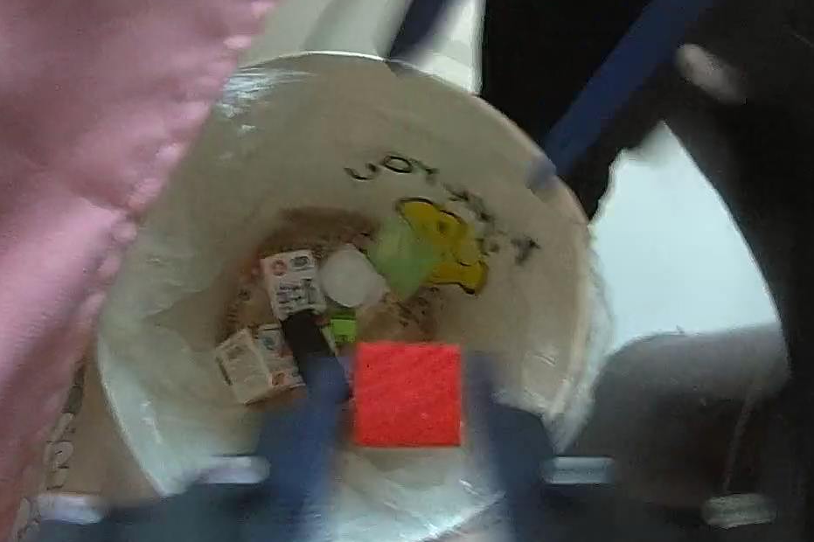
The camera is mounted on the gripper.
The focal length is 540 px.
How far off is the white lid from whoever took this picture in centimeters? A rough figure will do. 46
How far off is the red block from whoever took this picture in centimeters? A rough figure will do. 9
width of the white lid in centimeters? A rough figure will do. 6
Set the gripper width for the red block: how wide is it in centimeters? A rough figure will do. 2
Say how far the red block near (407,394) is from the white lid near (350,276). [centimeters] A rough figure will do. 38
